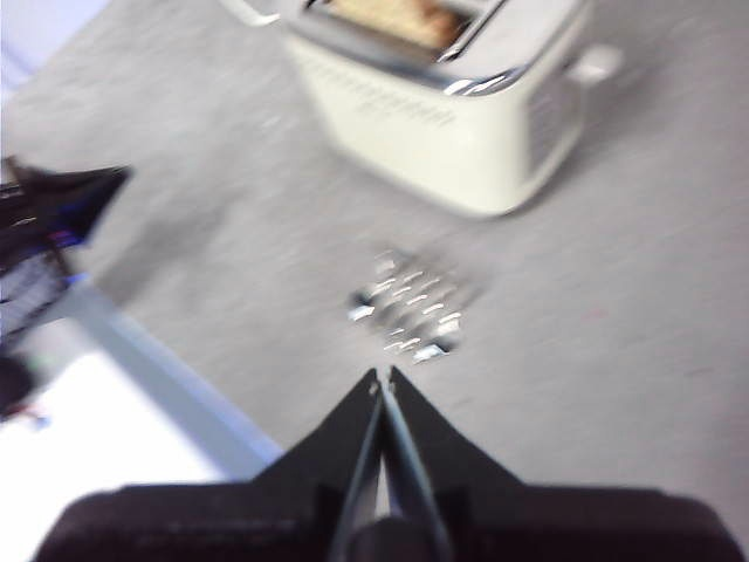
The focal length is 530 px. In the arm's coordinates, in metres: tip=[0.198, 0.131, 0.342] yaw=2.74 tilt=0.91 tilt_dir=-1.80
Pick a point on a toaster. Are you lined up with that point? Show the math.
Toaster: pixel (452, 100)
Where the gripper would land if it went straight down: (471, 532)
Gap right in the picture ≈ 0.015 m, ignoring height (the point only appears left of the landing spot because of the viewpoint)
Gap up in the picture ≈ 0.263 m
Picture right, in the arm's axes = (cos(yaw), sin(yaw)) = (cos(2.74), sin(2.74)) = (-0.920, 0.391)
Picture up, in the arm's axes = (-sin(yaw), cos(yaw)) = (-0.391, -0.920)
Move = gap right × picture right + gap up × picture up = 0.015 × (-0.920, 0.391) + 0.263 × (-0.391, -0.920) = (-0.117, -0.236) m
Goal = tip + move = (0.198, 0.131) + (-0.117, -0.236) = (0.081, -0.105) m
Distance to move = √((-0.117)² + (-0.236)²) = 0.263 m
Lined up (within 0.02 m)? 0.263 ≥ 0.02, so no
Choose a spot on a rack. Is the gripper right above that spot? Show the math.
Rack: pixel (407, 312)
Where the gripper would land if it went straight down: (471, 532)
Gap right in the picture ≈ -0.045 m
Gap up in the picture ≈ 0.186 m
Picture right, in the arm's axes = (cos(yaw), sin(yaw)) = (cos(2.74), sin(2.74)) = (-0.920, 0.391)
Picture up, in the arm's axes = (-sin(yaw), cos(yaw)) = (-0.391, -0.920)
Move = gap right × picture right + gap up × picture up = -0.045 × (-0.920, 0.391) + 0.186 × (-0.391, -0.920) = (-0.031, -0.189) m
Goal = tip + move = (0.198, 0.131) + (-0.031, -0.189) = (0.167, -0.058) m
Distance to move = √((-0.031)² + (-0.189)²) = 0.192 m
Lined up (within 0.02 m)? 0.192 ≥ 0.02, so no
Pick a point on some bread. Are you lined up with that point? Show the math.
Bread: pixel (393, 20)
Where the gripper would land if it went straight down: (471, 532)
Gap right in the picture ≈ -0.022 m
Gap up in the picture ≈ 0.328 m
Picture right, in the arm's axes = (cos(yaw), sin(yaw)) = (cos(2.74), sin(2.74)) = (-0.920, 0.391)
Picture up, in the arm's axes = (-sin(yaw), cos(yaw)) = (-0.391, -0.920)
Move = gap right × picture right + gap up × picture up = -0.022 × (-0.920, 0.391) + 0.328 × (-0.391, -0.920) = (-0.108, -0.310) m
Goal = tip + move = (0.198, 0.131) + (-0.108, -0.310) = (0.090, -0.179) m
Distance to move = √((-0.108)² + (-0.310)²) = 0.328 m
Lined up (within 0.02 m)? 0.328 ≥ 0.02, so no
